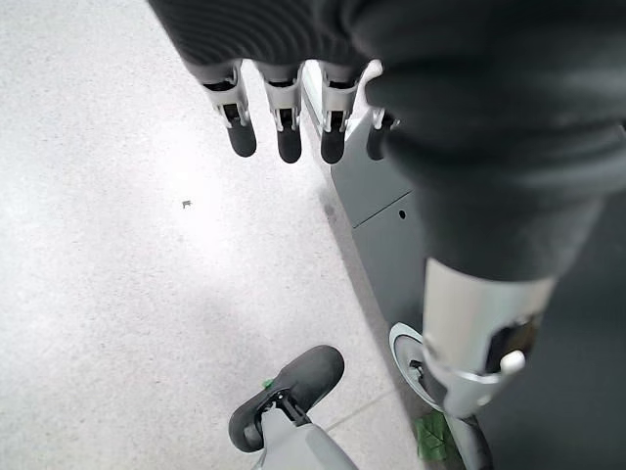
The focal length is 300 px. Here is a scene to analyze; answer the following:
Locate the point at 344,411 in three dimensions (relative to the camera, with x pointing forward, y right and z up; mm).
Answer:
(483, 40, -250)

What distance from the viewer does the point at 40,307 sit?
42.2 cm

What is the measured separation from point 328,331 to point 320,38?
0.475 meters

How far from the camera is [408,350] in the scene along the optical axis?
1.503 feet

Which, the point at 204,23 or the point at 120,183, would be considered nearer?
the point at 204,23

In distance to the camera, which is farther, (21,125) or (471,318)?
(21,125)

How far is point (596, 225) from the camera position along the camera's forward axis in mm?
186

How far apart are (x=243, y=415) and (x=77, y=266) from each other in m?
0.319

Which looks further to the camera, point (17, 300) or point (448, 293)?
point (17, 300)

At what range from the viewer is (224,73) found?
0.098m

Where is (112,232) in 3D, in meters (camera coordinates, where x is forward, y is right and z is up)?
(0.469, -0.314, 0.031)

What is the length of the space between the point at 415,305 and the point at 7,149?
0.638 metres

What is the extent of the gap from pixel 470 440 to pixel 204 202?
0.558 metres

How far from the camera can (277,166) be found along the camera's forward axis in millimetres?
572

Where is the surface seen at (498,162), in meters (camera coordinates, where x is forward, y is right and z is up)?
(0.052, 0.030, 0.015)

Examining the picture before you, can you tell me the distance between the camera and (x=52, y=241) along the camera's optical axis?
0.446 meters

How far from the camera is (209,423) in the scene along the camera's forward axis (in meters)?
0.437

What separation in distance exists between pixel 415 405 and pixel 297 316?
0.246m

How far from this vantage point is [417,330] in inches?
16.49

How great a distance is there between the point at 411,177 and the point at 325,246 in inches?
19.07

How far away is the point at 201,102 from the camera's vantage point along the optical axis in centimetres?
56.5
